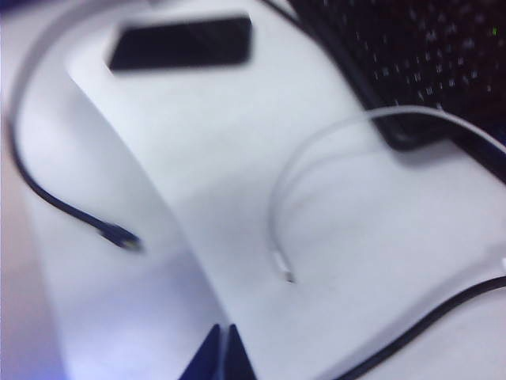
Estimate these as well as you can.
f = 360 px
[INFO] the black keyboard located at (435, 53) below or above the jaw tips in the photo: Above.
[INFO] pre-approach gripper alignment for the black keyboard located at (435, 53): Right: 164 mm, then up: 15 mm.
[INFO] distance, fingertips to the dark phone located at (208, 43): 391 mm.
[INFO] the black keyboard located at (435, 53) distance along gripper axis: 285 mm.
